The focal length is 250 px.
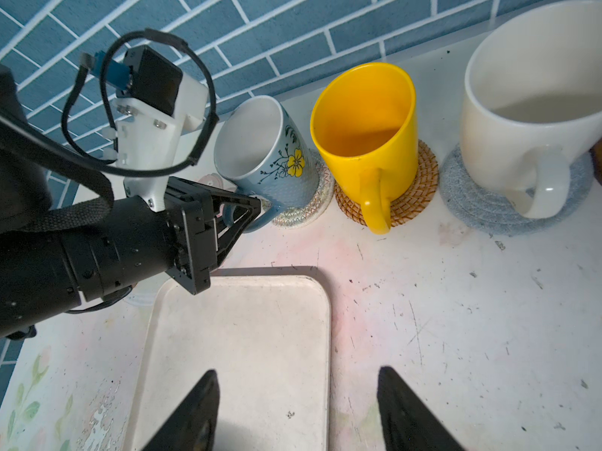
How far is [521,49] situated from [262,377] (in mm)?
339

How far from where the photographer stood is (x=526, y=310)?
0.203 m

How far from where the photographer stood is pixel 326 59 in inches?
14.98

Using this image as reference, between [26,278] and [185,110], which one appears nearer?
[26,278]

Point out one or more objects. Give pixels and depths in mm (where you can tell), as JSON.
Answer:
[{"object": "pale patterned round coaster", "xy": [313, 203], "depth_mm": 309}, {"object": "cream tray", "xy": [240, 344], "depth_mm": 296}, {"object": "counter", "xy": [474, 312], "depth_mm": 216}, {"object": "yellow mug", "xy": [366, 129]}, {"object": "light blue floral mug", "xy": [264, 155]}]

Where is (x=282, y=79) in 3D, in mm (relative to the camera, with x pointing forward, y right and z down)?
(417, -29, -218)

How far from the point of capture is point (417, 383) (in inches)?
8.48

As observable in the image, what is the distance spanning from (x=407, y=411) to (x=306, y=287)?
216 millimetres

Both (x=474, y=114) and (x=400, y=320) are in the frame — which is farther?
(x=400, y=320)

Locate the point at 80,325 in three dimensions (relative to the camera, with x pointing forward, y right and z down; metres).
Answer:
(0.452, -0.406, 0.173)

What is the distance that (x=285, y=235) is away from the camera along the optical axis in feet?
1.054

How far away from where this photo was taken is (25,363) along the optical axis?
492 millimetres

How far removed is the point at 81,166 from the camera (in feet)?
0.363

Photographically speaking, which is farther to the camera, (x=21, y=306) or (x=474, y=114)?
(x=474, y=114)

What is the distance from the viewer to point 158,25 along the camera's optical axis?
355 millimetres

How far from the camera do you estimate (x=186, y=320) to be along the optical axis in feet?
1.126

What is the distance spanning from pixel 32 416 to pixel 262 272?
20.30 inches

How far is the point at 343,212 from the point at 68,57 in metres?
0.498
